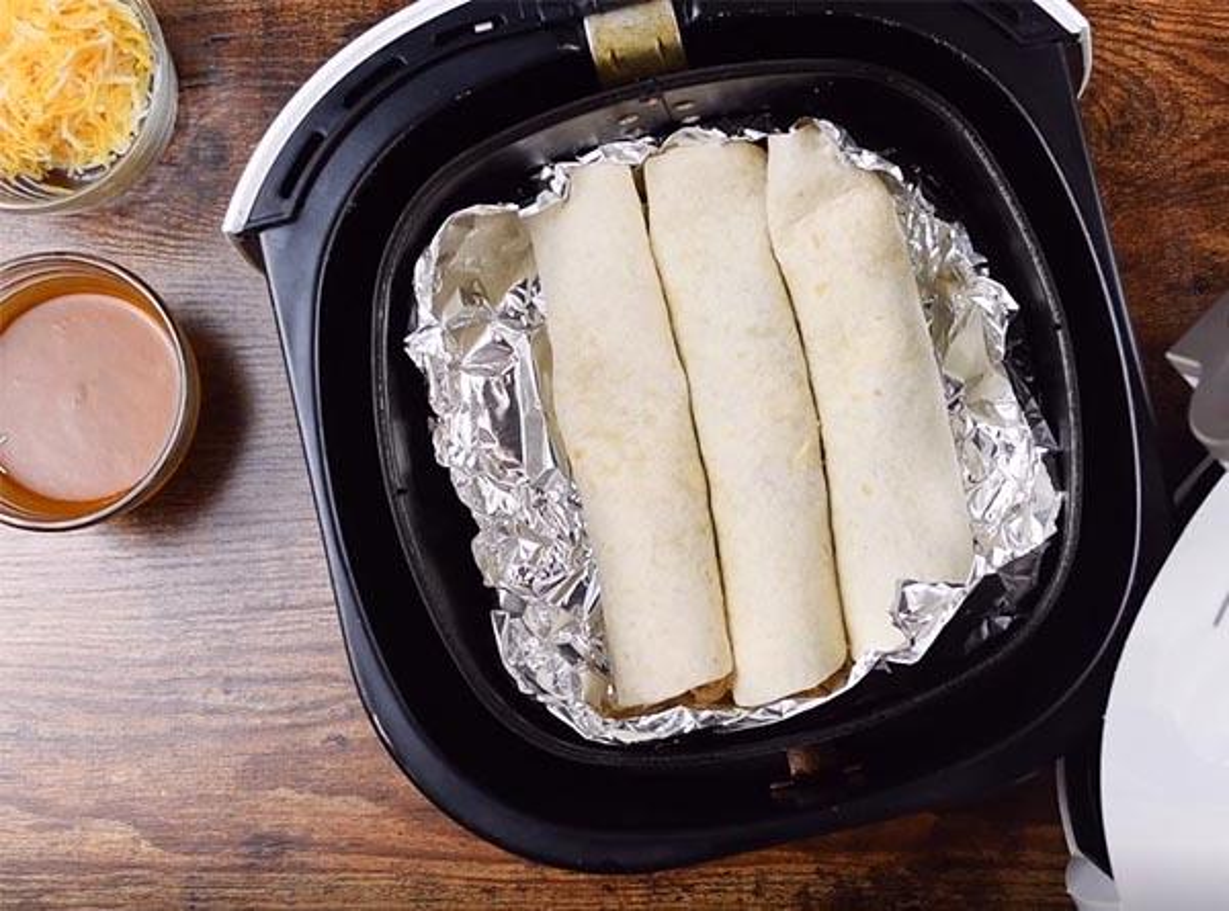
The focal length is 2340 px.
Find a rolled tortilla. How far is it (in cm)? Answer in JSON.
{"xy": [748, 418], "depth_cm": 69.8}
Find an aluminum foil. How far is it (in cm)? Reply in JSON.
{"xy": [547, 508], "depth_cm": 71.2}
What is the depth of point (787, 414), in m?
0.698
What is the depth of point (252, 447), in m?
0.748
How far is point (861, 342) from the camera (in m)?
0.689
